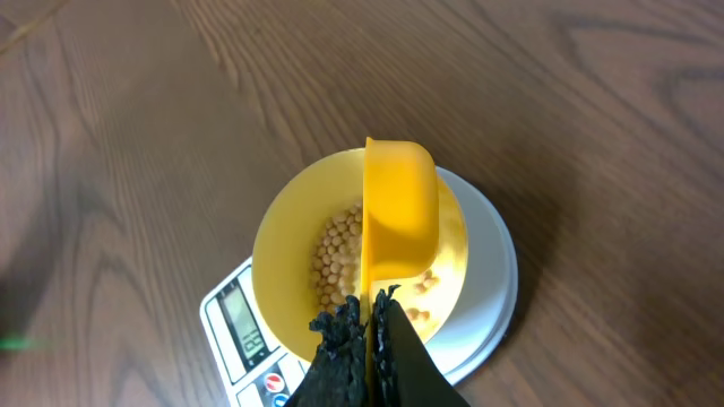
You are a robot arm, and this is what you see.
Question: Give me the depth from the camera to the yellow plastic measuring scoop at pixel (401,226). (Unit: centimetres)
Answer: 14.0 cm.

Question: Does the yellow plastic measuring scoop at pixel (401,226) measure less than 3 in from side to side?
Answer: Yes.

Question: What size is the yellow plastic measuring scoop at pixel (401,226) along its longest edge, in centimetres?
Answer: 5.7 cm.

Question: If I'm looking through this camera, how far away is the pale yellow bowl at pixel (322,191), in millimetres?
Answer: 235 mm.

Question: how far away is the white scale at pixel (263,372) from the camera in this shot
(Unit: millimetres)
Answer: 249 mm.

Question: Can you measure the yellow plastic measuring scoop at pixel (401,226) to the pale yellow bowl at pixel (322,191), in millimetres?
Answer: 103 mm.

